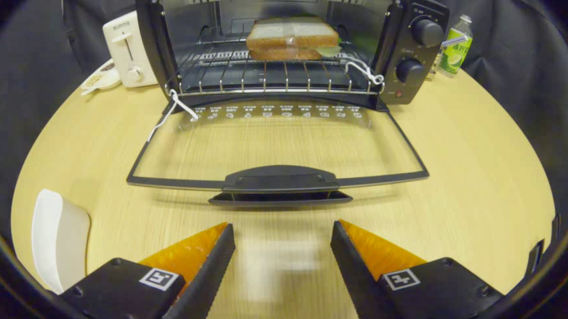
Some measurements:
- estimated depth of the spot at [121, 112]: 24 centimetres.
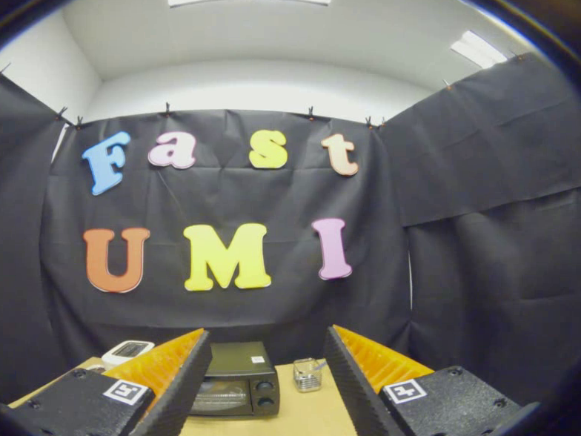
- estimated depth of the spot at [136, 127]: 106 centimetres.
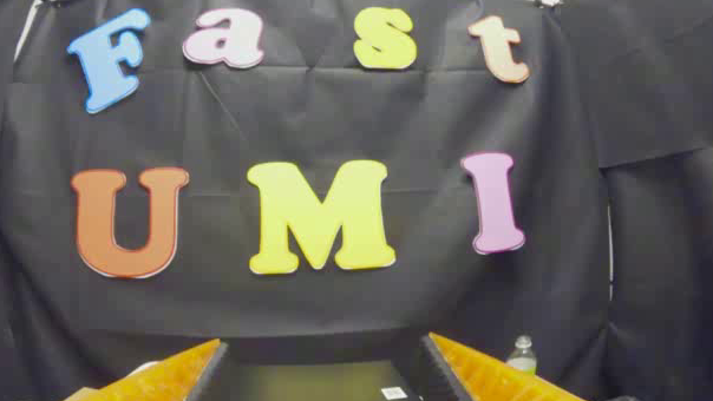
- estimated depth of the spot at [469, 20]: 116 centimetres.
